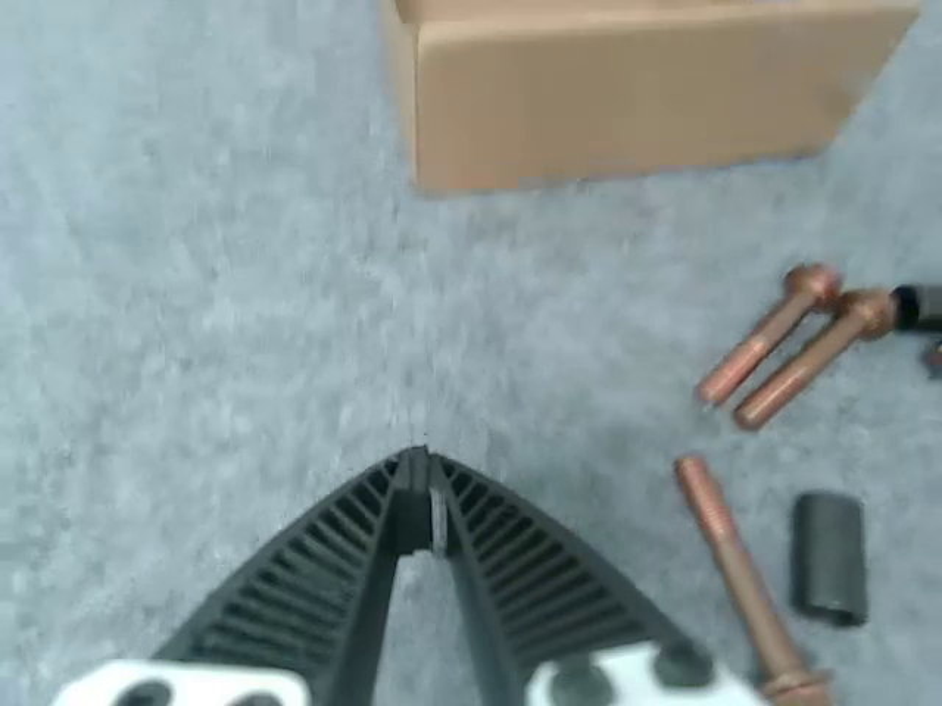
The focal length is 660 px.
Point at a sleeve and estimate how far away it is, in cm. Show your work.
Pixel: (829, 556)
Endpoints: (829, 491), (829, 622)
Size in the image = 622 - 491 = 131 px
Physical size ≈ 3.7 cm
Depth = focal length · physical size / size in the image = 660 · 3.7 / 131 = 18.6 cm
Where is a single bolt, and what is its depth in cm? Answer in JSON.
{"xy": [735, 577], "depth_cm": 18.9}
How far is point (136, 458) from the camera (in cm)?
20.6
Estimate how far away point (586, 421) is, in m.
0.22
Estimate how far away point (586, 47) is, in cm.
22.9
